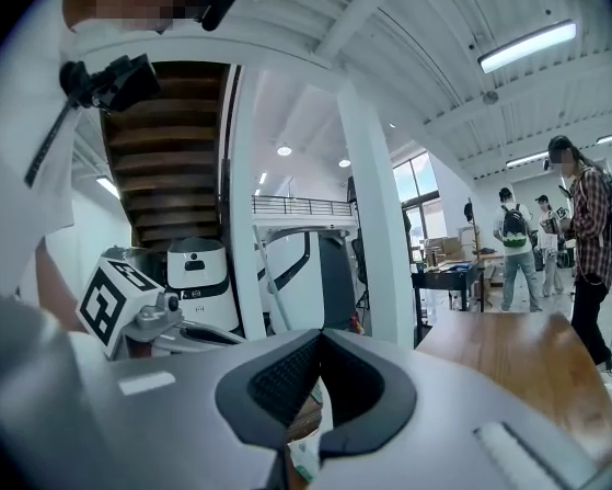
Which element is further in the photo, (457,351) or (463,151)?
(463,151)

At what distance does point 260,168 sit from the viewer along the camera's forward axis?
5.641 m

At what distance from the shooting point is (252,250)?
2.641ft

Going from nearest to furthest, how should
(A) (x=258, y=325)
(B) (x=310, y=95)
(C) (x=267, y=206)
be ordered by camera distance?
(A) (x=258, y=325) → (B) (x=310, y=95) → (C) (x=267, y=206)

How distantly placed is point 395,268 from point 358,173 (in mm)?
732

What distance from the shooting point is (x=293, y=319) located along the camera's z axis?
1118 mm

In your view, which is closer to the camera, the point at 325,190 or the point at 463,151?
the point at 463,151

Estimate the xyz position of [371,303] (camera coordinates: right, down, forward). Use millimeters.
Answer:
(471, 422, 1095)

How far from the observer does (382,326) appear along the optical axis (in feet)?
3.285

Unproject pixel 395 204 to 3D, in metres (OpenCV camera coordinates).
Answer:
(0.616, -0.285, 1.026)

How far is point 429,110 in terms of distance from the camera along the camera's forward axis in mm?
1492

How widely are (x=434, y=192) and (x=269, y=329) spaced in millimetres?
6368

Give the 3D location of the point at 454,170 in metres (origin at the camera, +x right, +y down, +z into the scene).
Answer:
(3.105, -1.616, 2.528)

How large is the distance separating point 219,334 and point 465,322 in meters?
0.869

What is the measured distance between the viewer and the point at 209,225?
2.249m

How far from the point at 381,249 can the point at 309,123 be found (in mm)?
5038

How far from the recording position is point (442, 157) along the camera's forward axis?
7.264 ft

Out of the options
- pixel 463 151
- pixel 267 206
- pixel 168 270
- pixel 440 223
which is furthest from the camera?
pixel 267 206

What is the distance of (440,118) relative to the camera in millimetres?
1536

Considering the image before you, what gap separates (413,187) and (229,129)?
6.328 meters

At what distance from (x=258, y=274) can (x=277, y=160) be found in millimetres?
5367

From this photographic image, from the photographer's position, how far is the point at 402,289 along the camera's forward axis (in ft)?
3.122

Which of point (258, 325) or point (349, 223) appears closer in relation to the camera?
point (258, 325)
